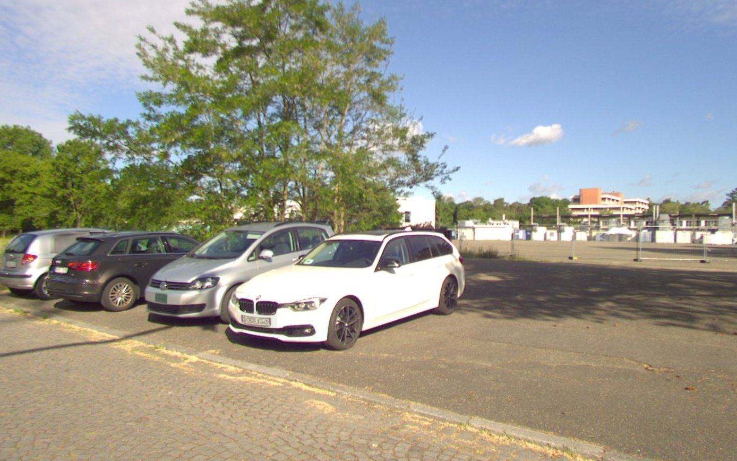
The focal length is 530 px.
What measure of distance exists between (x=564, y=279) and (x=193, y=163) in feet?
39.2

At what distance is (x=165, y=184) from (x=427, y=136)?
33.3 feet

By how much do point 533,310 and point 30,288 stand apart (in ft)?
33.3

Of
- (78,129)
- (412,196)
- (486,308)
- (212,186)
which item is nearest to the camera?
(486,308)

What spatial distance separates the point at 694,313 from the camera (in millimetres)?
8812

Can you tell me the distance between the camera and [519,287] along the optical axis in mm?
12255

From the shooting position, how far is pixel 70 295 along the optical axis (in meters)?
9.54

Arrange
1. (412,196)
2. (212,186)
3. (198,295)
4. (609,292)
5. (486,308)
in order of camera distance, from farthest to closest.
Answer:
1. (412,196)
2. (212,186)
3. (609,292)
4. (486,308)
5. (198,295)

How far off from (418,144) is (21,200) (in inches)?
2497

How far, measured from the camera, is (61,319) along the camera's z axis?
30.7 feet

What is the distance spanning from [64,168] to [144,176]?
2030 inches

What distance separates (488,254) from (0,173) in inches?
2631

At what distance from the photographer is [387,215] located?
22.5 m

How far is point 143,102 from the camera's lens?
15759 mm

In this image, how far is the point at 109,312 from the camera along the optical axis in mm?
9839

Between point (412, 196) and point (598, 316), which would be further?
point (412, 196)

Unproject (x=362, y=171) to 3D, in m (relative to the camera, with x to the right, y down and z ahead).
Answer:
(-0.18, -1.91, 17.56)

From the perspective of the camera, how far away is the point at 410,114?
2333 cm

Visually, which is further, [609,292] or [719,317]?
[609,292]

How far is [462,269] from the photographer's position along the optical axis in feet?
31.1

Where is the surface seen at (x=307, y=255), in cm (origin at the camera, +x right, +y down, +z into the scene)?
(-96, 38, 837)

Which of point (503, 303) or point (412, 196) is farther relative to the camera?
point (412, 196)

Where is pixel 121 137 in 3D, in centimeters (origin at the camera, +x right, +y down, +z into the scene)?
(-739, -271, 1600)
